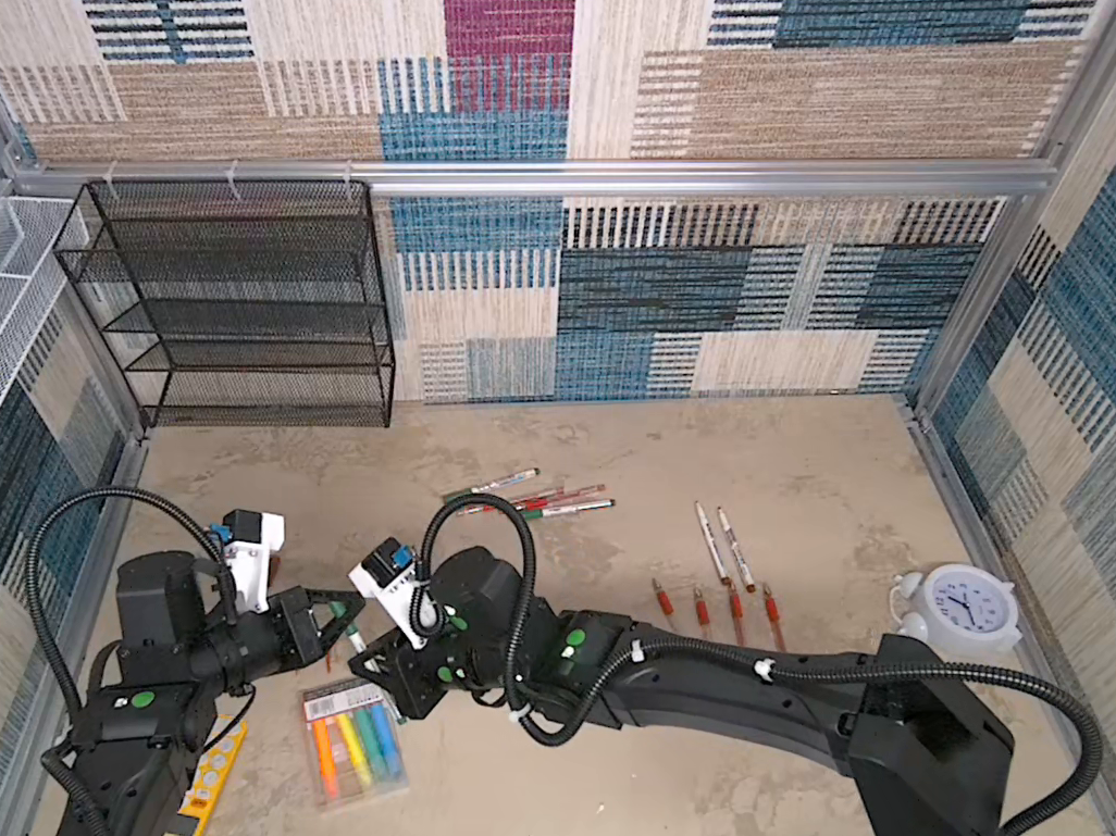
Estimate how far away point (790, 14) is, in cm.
83.6
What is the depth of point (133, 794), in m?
0.516
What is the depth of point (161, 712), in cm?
56.9
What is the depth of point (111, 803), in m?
0.507
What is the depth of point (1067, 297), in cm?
95.0
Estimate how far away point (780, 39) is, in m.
0.860
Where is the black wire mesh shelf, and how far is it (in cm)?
(221, 303), 111.3 cm
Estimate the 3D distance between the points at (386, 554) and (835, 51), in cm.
70.8
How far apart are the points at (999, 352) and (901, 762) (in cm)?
82.8
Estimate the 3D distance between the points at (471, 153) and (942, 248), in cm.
62.2
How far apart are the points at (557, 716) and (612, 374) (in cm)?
71.2
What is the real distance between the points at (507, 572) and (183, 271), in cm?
69.6
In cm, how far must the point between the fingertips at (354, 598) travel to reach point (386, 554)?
11.2
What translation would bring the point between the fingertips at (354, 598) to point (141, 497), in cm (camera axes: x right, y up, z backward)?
-15.3, 9.8, 11.5
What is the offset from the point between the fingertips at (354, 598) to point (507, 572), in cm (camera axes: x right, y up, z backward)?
14.5, 4.2, 16.2
